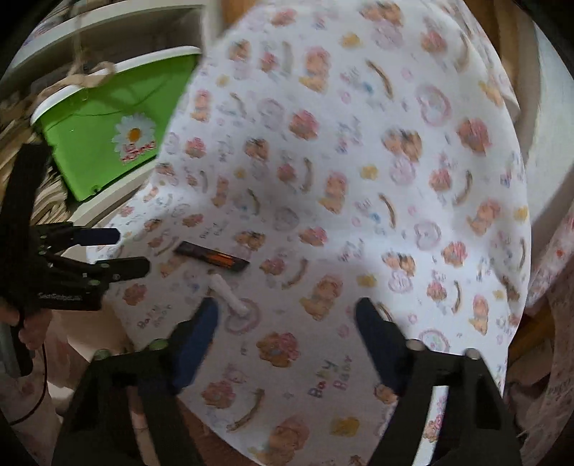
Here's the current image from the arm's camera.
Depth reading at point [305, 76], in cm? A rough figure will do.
17cm

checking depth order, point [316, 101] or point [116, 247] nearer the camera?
point [316, 101]

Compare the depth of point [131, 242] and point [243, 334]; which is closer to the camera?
point [243, 334]

